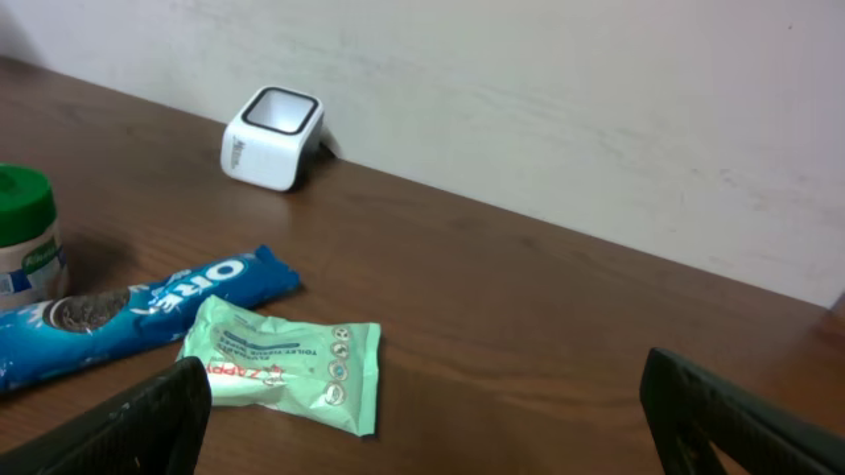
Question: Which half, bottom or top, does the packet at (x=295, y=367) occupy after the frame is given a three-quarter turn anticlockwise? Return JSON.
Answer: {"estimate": "top"}

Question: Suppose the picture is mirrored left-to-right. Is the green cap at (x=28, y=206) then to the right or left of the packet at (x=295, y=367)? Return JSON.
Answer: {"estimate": "right"}

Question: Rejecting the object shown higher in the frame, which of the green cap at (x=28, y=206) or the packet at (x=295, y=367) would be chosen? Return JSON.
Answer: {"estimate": "the packet"}

